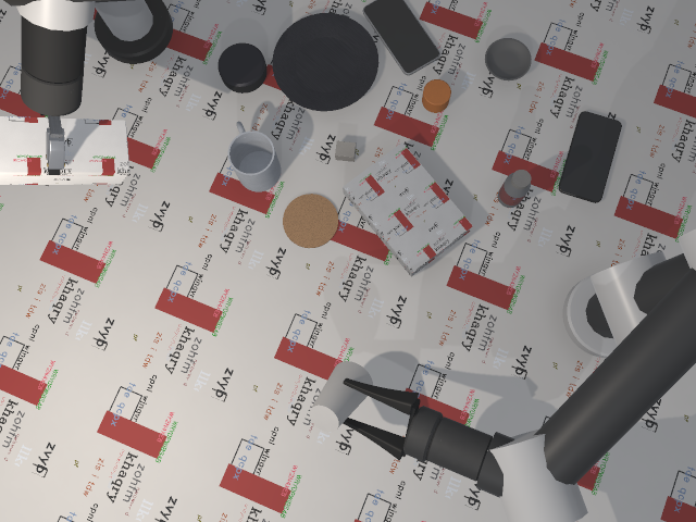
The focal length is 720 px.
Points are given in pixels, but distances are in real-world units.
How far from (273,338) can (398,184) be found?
1.110ft

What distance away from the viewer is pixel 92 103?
1.314m

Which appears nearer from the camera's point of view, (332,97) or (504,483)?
(504,483)

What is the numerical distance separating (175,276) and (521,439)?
2.081ft

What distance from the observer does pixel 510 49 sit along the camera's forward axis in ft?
4.294

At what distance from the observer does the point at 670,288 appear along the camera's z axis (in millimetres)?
944

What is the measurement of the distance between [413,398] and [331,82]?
605mm

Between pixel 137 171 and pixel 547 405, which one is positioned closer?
pixel 547 405

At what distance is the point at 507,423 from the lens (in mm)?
1181

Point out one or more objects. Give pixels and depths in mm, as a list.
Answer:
- bowl (508, 59): 1306 mm
- bottle (514, 188): 1173 mm
- mug (253, 159): 1280 mm
- can (243, 67): 1283 mm

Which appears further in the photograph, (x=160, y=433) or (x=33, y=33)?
(x=160, y=433)

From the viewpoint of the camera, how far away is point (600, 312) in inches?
43.57

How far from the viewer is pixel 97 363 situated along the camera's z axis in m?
1.218

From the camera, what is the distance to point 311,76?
1.309m

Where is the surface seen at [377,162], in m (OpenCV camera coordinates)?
(0.052, -0.169, 1.240)

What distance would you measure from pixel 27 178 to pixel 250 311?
0.435 meters

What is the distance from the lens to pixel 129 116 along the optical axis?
1307 mm

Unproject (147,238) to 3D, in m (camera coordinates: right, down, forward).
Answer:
(-0.351, -0.039, 1.260)
